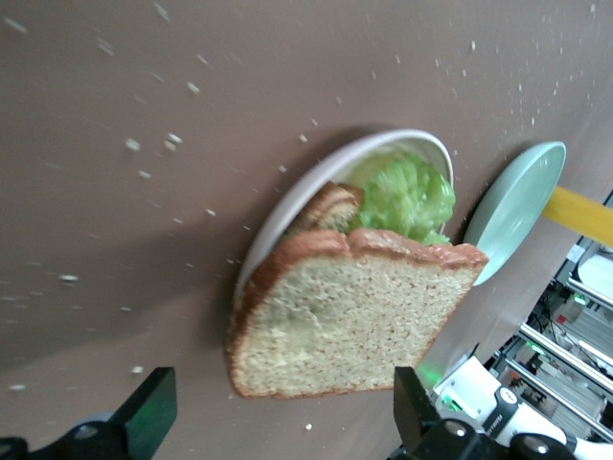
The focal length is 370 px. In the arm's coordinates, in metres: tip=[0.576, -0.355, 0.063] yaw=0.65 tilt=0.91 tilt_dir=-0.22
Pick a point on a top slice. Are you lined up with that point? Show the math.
Top slice: at (354, 321)
Going straight down, the gripper lands at: (249, 331)
Offset right in the image: about 0.055 m
Offset up in the image: about -0.023 m (measured parallel to the ground, though from here the point appears above the landing spot)
Image right, in the arm's axes = (cos(yaw), sin(yaw)) = (cos(0.65), sin(0.65)) = (0.796, 0.605)
Image up, in the arm's axes = (-sin(yaw), cos(yaw)) = (-0.605, 0.796)
Move = offset right * image right + offset up * image up = 0.055 * (0.796, 0.605) + (-0.023) * (-0.605, 0.796) = (0.058, 0.015) m
Goal = tip + move = (0.576, -0.355) + (0.058, 0.015) = (0.634, -0.340) m
Distance to move = sqrt(0.058^2 + 0.015^2) = 0.060 m
Lined up (within 0.02 m)? 0.060 >= 0.02, so no
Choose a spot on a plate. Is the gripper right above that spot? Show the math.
Plate: at (287, 206)
Going straight down, the gripper lands at: (249, 331)
Offset right in the image: about 0.047 m
Offset up in the image: about 0.037 m
Image right, in the arm's axes = (cos(yaw), sin(yaw)) = (cos(0.65), sin(0.65)) = (0.796, 0.605)
Image up, in the arm's axes = (-sin(yaw), cos(yaw)) = (-0.605, 0.796)
Move = offset right * image right + offset up * image up = 0.047 * (0.796, 0.605) + 0.037 * (-0.605, 0.796) = (0.015, 0.058) m
Goal = tip + move = (0.576, -0.355) + (0.015, 0.058) = (0.591, -0.297) m
Distance to move = sqrt(0.015^2 + 0.058^2) = 0.060 m
Lined up (within 0.02 m)? 0.060 >= 0.02, so no
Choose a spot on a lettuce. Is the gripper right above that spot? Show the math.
Lettuce: at (406, 195)
Going straight down, the gripper lands at: (249, 331)
Offset right in the image: about 0.119 m
Offset up in the image: about 0.021 m
Image right, in the arm's axes = (cos(yaw), sin(yaw)) = (cos(0.65), sin(0.65)) = (0.796, 0.605)
Image up, in the arm's axes = (-sin(yaw), cos(yaw)) = (-0.605, 0.796)
Move = offset right * image right + offset up * image up = 0.119 * (0.796, 0.605) + 0.021 * (-0.605, 0.796) = (0.082, 0.089) m
Goal = tip + move = (0.576, -0.355) + (0.082, 0.089) = (0.658, -0.266) m
Distance to move = sqrt(0.082^2 + 0.089^2) = 0.121 m
Lined up (within 0.02 m)? 0.121 >= 0.02, so no
